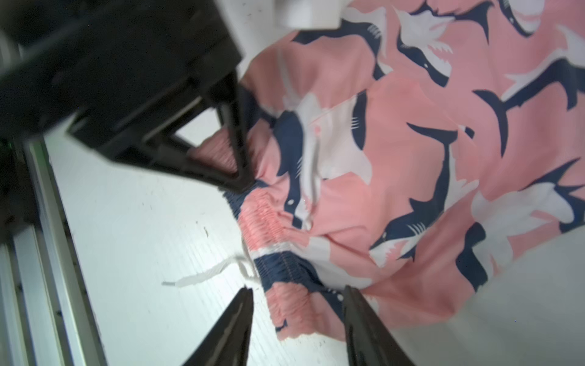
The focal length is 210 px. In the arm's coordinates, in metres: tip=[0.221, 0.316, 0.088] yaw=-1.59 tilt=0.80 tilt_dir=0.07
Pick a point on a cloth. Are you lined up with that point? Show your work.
Cloth: pixel (415, 117)
Spot straight below the gripper: (299, 288)
Error right in the image ≈ 0.090 m
Error up in the image ≈ 0.112 m
Image right, in the arm's axes = (cos(yaw), sin(yaw)) = (cos(-1.59), sin(-1.59)) = (-0.019, -1.000)
Image up, in the arm's axes = (-sin(yaw), cos(yaw)) = (1.000, -0.019)
Move = error right × image right + error up × image up = 0.090 × (-0.019, -1.000) + 0.112 × (1.000, -0.019) = (0.110, -0.092) m
Goal = tip + move = (0.221, 0.316) + (0.110, -0.092) = (0.331, 0.224) m
Length of the move = √(0.110² + (-0.092)²) = 0.143 m
Lined up (within 0.02 m)? 0.143 ≥ 0.02, so no
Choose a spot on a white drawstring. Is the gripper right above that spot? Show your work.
White drawstring: pixel (192, 280)
Spot straight below the gripper: (299, 288)
Error right in the image ≈ -0.098 m
Error up in the image ≈ -0.001 m
Image right, in the arm's axes = (cos(yaw), sin(yaw)) = (cos(-1.59), sin(-1.59)) = (-0.019, -1.000)
Image up, in the arm's axes = (-sin(yaw), cos(yaw)) = (1.000, -0.019)
Move = error right × image right + error up × image up = -0.098 × (-0.019, -1.000) + (-0.001) × (1.000, -0.019) = (0.001, 0.098) m
Goal = tip + move = (0.221, 0.316) + (0.001, 0.098) = (0.222, 0.414) m
Length of the move = √(0.001² + 0.098²) = 0.098 m
Lined up (within 0.02 m)? 0.098 ≥ 0.02, so no
